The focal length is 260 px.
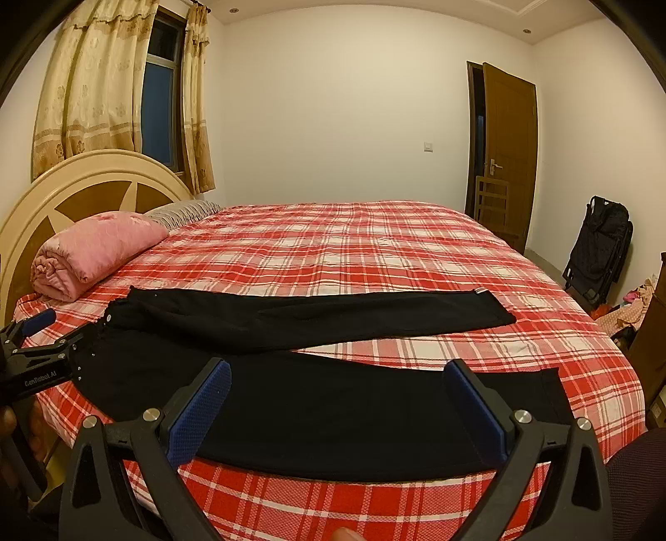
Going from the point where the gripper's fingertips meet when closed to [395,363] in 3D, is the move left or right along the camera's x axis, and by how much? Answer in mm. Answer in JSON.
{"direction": "right", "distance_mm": 81}

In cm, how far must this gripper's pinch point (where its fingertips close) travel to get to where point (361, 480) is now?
16.8

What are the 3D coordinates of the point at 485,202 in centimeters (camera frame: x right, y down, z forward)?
(145.0, -80.8, 211.9)

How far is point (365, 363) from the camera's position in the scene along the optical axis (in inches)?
13.52

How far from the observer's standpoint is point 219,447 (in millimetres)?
208

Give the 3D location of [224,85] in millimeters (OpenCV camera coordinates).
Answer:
(-1016, -1810, 1648)

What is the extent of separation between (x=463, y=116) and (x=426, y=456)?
109.16 inches

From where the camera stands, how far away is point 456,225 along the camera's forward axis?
3.286 ft

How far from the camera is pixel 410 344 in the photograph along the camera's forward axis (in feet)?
1.244

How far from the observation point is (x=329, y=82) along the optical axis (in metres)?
1.744

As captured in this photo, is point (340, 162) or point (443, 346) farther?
point (340, 162)

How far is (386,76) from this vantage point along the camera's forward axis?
5.780 feet

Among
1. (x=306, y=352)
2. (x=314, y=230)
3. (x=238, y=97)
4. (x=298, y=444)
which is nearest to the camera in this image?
(x=298, y=444)

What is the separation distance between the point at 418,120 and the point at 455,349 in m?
2.375

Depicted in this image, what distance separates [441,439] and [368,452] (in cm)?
8.2

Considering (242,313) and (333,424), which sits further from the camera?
(242,313)

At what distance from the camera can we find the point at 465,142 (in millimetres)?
2051

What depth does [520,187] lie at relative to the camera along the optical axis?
202.3 centimetres

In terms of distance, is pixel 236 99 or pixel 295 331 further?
pixel 236 99

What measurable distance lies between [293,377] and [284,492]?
15.1 centimetres

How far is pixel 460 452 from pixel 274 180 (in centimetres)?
229.8

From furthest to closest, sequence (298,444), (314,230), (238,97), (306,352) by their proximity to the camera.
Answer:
(238,97) > (314,230) > (306,352) > (298,444)

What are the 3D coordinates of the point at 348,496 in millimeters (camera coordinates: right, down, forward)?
(11, 198, 184)

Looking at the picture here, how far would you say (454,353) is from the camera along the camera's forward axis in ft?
1.171

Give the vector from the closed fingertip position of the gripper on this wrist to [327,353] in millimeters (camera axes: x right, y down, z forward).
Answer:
(-14, 60, 231)

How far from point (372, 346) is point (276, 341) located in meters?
0.144

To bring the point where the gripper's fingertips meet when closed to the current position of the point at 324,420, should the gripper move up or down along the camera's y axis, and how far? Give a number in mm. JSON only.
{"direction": "down", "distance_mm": 112}
